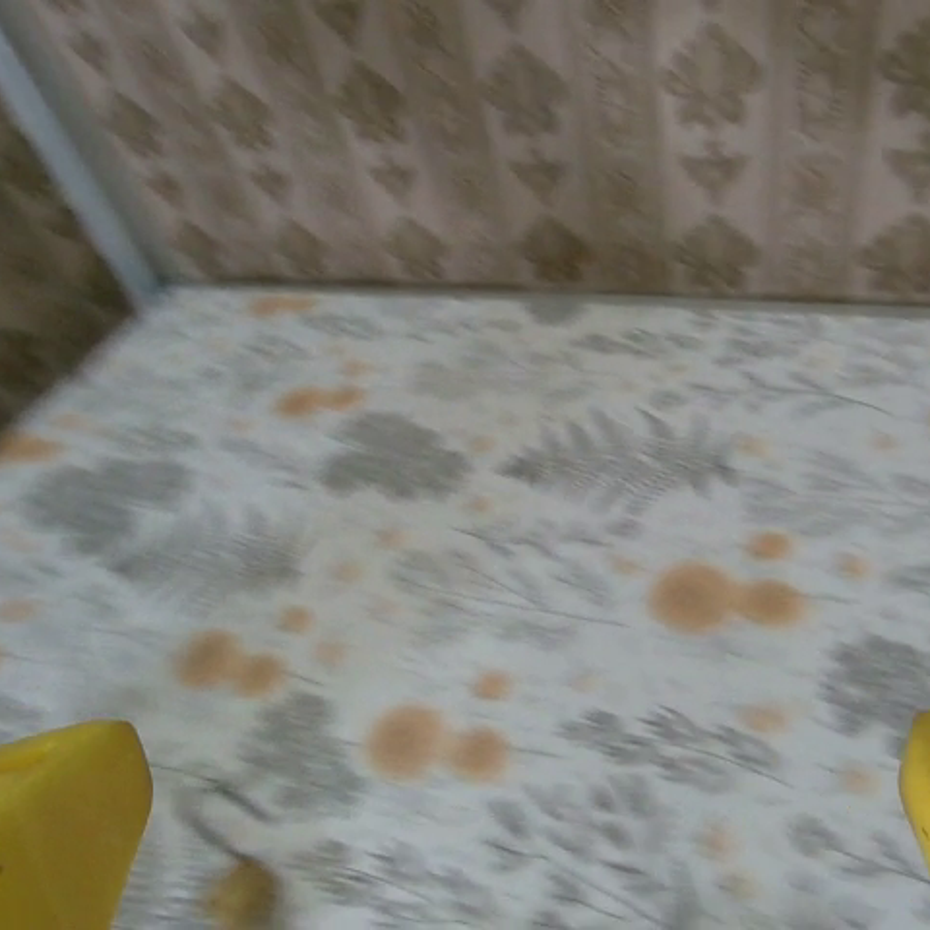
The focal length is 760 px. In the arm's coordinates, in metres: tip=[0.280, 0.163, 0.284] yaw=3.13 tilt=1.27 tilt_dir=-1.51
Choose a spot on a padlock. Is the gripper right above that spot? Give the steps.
Padlock: at (243, 894)
Where the gripper would land: below the picture
Offset right in the picture ≈ -0.183 m
Offset up in the picture ≈ 0.073 m
Picture right, in the arm's axes = (cos(yaw), sin(yaw)) = (cos(3.13), sin(3.13)) = (-1.000, 0.012)
Picture up, in the arm's axes = (-sin(yaw), cos(yaw)) = (-0.012, -1.000)
Move = offset right × picture right + offset up × picture up = -0.183 × (-1.000, 0.012) + 0.073 × (-0.012, -1.000) = (0.182, -0.075) m
New position = tip + move = (0.280, 0.163) + (0.182, -0.075) = (0.462, 0.088) m
Distance to move = √(0.182² + (-0.075)²) = 0.197 m
Lined up (within 0.02 m)? 0.197 ≥ 0.02, so no
